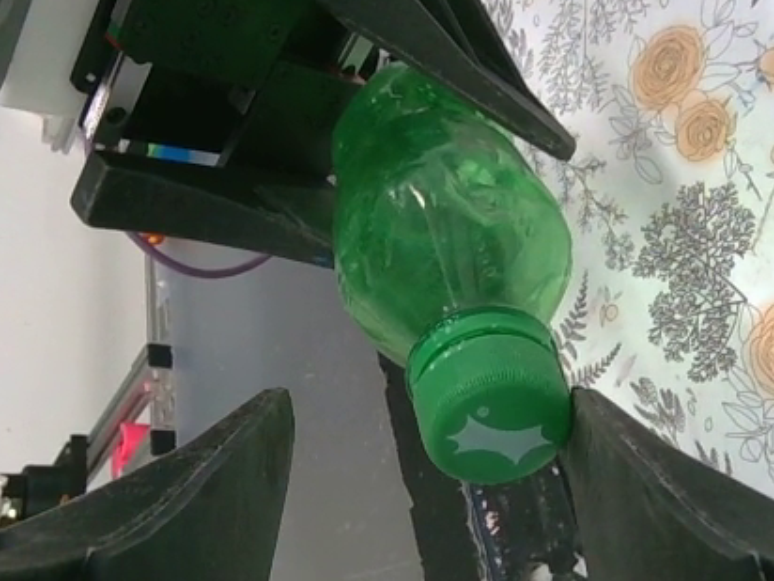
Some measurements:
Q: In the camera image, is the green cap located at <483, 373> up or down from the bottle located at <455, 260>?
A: Down
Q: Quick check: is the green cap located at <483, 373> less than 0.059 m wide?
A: Yes
